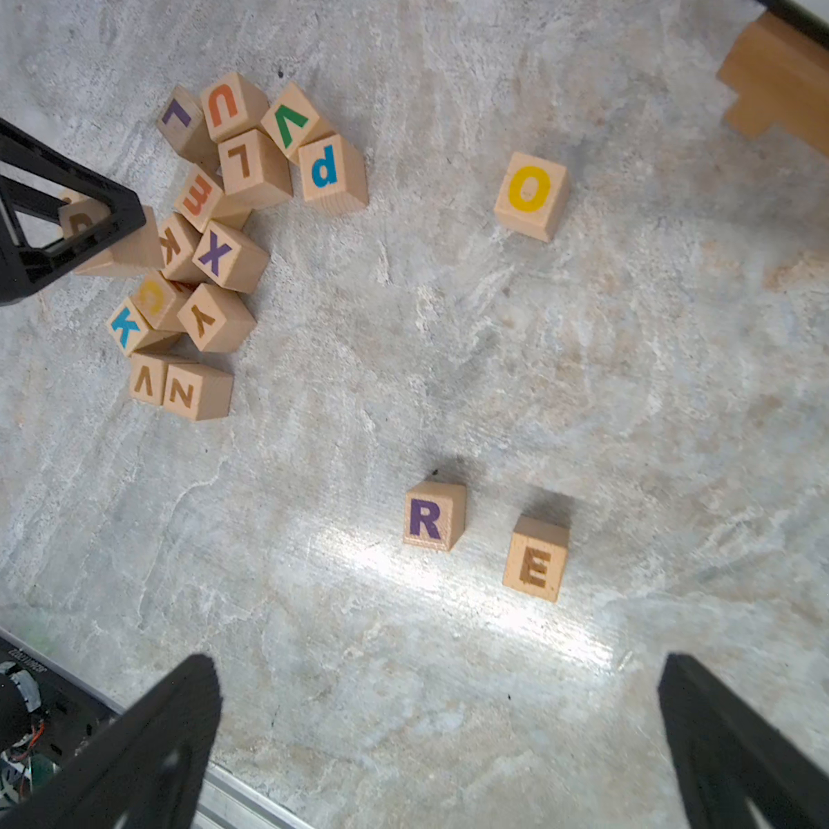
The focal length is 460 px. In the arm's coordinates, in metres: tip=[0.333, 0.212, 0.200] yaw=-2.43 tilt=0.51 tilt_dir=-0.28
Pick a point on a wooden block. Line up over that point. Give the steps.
Wooden block: pixel (534, 191)
Where the gripper would land: (543, 493)
Error right in the picture ≈ -0.003 m
Error up in the picture ≈ 0.150 m
Picture right, in the arm's axes = (cos(yaw), sin(yaw)) = (cos(-2.43), sin(-2.43)) = (-0.757, -0.653)
Picture up, in the arm's axes = (-sin(yaw), cos(yaw)) = (0.653, -0.757)
Move = error right × picture right + error up × picture up = -0.003 × (-0.757, -0.653) + 0.150 × (0.653, -0.757) = (0.100, -0.112) m
New position = tip + move = (0.333, 0.212) + (0.100, -0.112) = (0.433, 0.100) m
Length of the move = √(0.100² + (-0.112)²) = 0.150 m
Lined up before moving (within 0.02 m)? 0.150 ≥ 0.02, so no
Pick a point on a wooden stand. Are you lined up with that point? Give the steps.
Wooden stand: pixel (805, 105)
Where the gripper would land: (543, 493)
Error right in the picture ≈ 0.103 m
Error up in the picture ≈ 0.158 m
Picture right, in the arm's axes = (cos(yaw), sin(yaw)) = (cos(-2.43), sin(-2.43)) = (-0.757, -0.653)
Picture up, in the arm's axes = (-sin(yaw), cos(yaw)) = (0.653, -0.757)
Move = error right × picture right + error up × picture up = 0.103 × (-0.757, -0.653) + 0.158 × (0.653, -0.757) = (0.025, -0.187) m
New position = tip + move = (0.333, 0.212) + (0.025, -0.187) = (0.358, 0.025) m
Length of the move = √(0.025² + (-0.187)²) = 0.189 m
Lined up (within 0.02 m)? 0.189 ≥ 0.02, so no
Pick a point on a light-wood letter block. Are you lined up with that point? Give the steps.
Light-wood letter block: pixel (216, 318)
Where the gripper would land: (543, 493)
Error right in the picture ≈ -0.204 m
Error up in the picture ≈ 0.098 m
Picture right, in the arm's axes = (cos(yaw), sin(yaw)) = (cos(-2.43), sin(-2.43)) = (-0.757, -0.653)
Picture up, in the arm's axes = (-sin(yaw), cos(yaw)) = (0.653, -0.757)
Move = error right × picture right + error up × picture up = -0.204 × (-0.757, -0.653) + 0.098 × (0.653, -0.757) = (0.218, 0.059) m
New position = tip + move = (0.333, 0.212) + (0.218, 0.059) = (0.551, 0.271) m
Length of the move = √(0.218² + 0.059²) = 0.226 m
Lined up (within 0.02 m)? 0.226 ≥ 0.02, so no
